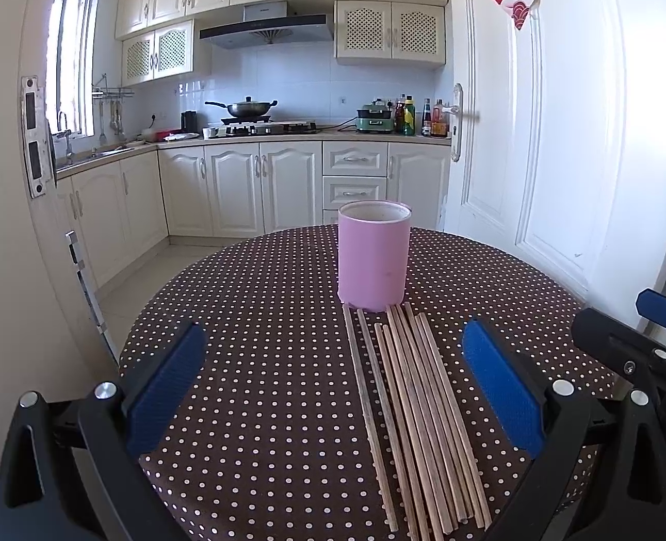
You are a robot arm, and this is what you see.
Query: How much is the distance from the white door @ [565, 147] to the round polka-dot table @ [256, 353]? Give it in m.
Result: ~0.54 m
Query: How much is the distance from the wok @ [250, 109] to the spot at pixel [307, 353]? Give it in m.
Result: ~1.91 m
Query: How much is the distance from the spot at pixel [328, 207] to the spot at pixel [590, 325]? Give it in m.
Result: ~1.78 m
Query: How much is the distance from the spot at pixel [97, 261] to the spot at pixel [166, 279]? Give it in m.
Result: ~0.42 m
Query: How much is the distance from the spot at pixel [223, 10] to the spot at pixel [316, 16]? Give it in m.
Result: ~0.64 m
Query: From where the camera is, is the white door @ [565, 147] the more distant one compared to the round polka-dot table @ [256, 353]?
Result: Yes
